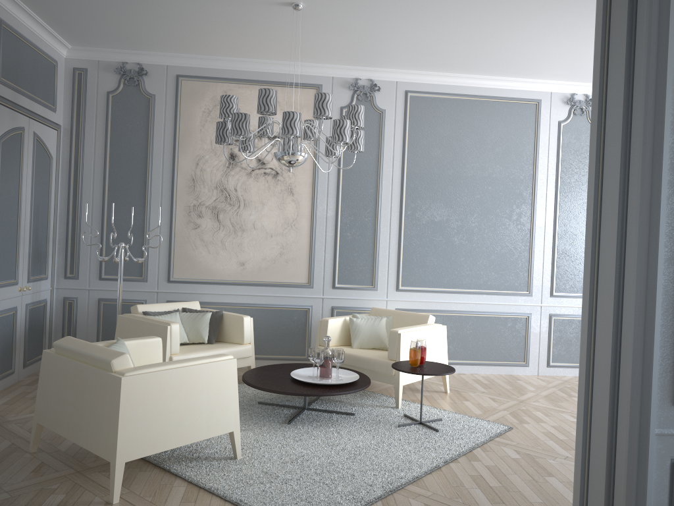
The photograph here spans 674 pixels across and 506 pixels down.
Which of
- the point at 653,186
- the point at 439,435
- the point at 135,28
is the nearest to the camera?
the point at 653,186

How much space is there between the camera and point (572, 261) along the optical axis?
18.1 ft

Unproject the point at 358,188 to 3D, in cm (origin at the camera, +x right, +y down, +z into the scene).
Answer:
(19, -49, 532)

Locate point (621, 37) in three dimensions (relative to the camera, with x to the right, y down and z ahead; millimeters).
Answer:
(916, -660, 1882)

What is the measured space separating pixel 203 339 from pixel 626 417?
3.39 m

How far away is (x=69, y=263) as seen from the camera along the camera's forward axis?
5.10 meters

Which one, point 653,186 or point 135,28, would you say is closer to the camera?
point 653,186

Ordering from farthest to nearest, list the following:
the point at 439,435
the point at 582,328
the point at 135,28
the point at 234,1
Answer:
the point at 135,28
the point at 234,1
the point at 439,435
the point at 582,328

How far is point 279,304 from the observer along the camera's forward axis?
527cm

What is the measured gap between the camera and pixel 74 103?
200 inches

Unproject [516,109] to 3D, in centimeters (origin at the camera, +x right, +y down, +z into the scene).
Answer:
(167, -124, 544)

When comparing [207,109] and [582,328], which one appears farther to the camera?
[207,109]

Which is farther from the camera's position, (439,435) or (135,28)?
(135,28)

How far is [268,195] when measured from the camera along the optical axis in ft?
17.2

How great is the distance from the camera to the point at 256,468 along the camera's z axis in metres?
2.97

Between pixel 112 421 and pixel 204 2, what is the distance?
2759 mm

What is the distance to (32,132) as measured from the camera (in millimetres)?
4523

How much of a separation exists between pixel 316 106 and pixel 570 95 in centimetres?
312

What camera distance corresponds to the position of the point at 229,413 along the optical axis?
304 centimetres

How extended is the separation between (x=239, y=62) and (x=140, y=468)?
139 inches

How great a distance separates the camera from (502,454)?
335 cm

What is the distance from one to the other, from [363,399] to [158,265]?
7.18 feet

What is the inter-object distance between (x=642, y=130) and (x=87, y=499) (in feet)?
8.61
